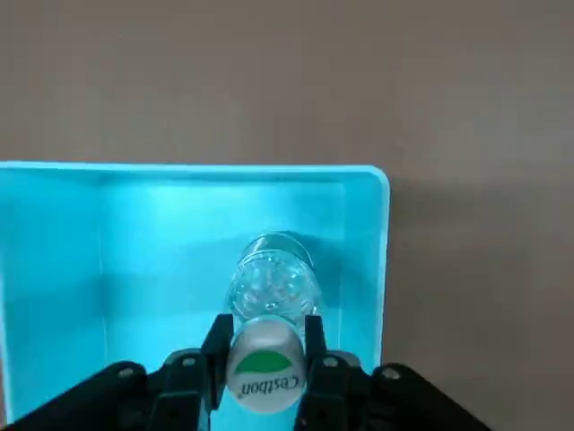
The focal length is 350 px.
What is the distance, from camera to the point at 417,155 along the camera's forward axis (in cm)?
30.0

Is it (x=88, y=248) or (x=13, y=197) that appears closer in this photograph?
(x=13, y=197)

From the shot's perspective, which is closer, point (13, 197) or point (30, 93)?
point (13, 197)

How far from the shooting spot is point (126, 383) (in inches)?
3.86

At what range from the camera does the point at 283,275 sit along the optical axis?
185mm

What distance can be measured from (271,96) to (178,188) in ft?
0.368

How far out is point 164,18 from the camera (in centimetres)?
28.6

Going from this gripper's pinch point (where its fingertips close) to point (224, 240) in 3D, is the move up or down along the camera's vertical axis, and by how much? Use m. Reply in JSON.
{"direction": "up", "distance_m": 0.033}

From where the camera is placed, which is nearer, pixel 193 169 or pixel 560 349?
pixel 193 169

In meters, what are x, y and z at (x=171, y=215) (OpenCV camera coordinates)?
(-0.103, -0.005, 0.308)

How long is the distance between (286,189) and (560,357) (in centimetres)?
30.1

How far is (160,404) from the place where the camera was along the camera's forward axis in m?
0.082

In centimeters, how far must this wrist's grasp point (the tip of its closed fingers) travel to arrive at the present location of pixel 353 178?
13.1

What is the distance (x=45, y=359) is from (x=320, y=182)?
249 millimetres

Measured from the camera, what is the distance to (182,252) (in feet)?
1.023

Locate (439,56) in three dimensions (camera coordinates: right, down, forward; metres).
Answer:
(0.126, -0.138, 0.290)

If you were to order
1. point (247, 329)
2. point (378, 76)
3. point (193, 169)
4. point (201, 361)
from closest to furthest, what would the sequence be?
point (201, 361) → point (247, 329) → point (193, 169) → point (378, 76)

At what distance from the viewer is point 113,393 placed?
0.308 feet

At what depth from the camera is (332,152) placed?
0.983ft

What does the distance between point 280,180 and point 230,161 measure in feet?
0.153

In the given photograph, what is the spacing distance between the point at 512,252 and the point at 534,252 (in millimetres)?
20

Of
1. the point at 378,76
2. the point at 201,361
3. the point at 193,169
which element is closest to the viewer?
the point at 201,361

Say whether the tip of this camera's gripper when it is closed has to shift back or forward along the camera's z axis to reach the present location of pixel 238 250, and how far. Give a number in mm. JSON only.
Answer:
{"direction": "forward", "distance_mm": 155}

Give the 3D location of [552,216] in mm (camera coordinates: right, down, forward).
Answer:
(234, -3, 307)

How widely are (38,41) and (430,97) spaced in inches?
13.09

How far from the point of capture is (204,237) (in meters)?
0.310

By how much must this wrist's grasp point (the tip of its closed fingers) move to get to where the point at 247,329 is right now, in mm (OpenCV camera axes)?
(-7, -9, -23)
